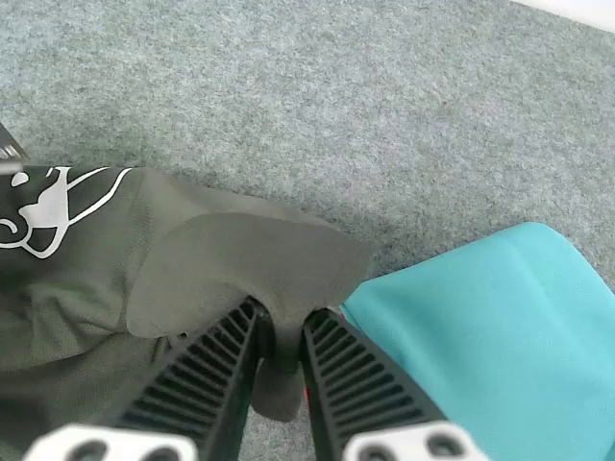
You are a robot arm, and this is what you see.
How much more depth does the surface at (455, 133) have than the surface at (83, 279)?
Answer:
12.8 cm
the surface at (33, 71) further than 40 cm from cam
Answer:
nope
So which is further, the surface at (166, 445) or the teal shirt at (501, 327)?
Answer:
the teal shirt at (501, 327)
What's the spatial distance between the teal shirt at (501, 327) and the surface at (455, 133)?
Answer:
16.7 cm
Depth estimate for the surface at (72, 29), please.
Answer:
30.6 cm
